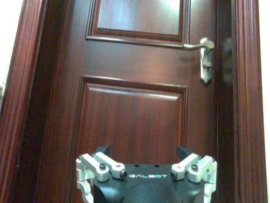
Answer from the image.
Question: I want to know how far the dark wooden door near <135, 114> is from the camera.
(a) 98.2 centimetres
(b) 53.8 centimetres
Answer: (b) 53.8 centimetres

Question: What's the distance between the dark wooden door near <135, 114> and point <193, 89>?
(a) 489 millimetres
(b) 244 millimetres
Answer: (b) 244 millimetres

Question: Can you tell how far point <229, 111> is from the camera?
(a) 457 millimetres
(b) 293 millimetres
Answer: (a) 457 millimetres

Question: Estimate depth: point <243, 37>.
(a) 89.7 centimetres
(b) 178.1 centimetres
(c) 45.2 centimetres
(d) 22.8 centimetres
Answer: (c) 45.2 centimetres

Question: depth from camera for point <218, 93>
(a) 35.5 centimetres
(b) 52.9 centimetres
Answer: (b) 52.9 centimetres

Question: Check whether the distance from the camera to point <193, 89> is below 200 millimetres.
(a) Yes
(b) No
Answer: (b) No

